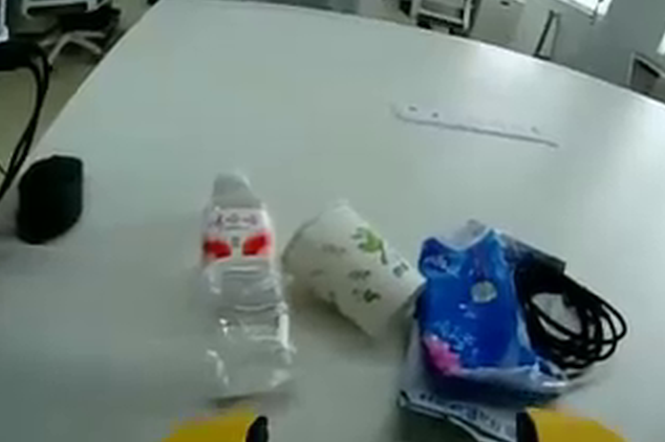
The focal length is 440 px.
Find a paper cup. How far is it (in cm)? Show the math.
Position in the image: (340, 258)
Endpoints: (302, 225), (404, 315)
Size in the image = √((404 − 302)² + (315 − 225)²) = 136 px
Real size ≈ 8.5 cm
Distance = focal length × real size / size in the image = 440 × 8.5 / 136 = 27.5 cm
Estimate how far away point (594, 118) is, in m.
0.92
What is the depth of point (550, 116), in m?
0.81
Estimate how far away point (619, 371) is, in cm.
33.0
